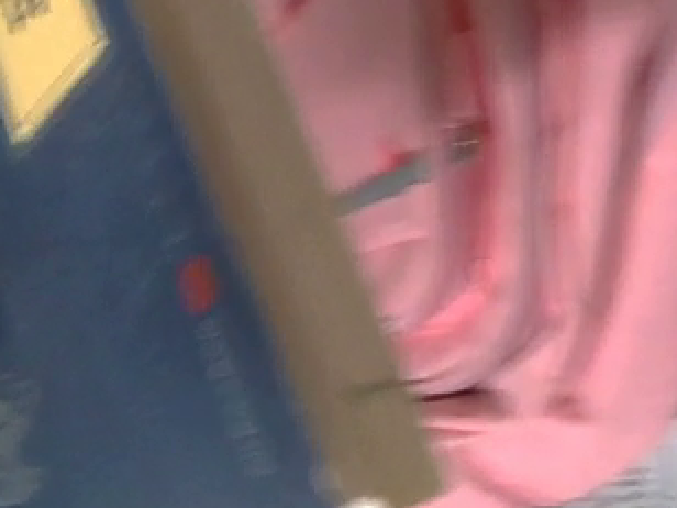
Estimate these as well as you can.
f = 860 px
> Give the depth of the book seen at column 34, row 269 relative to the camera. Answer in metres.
about 0.145 metres
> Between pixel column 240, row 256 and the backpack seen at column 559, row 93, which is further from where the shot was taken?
the backpack seen at column 559, row 93
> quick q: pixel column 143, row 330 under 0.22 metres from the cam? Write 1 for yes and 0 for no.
1
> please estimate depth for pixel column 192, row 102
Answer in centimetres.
about 11.9 centimetres
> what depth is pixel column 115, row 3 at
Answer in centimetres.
about 12.6 centimetres
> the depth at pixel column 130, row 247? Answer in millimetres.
about 127 millimetres
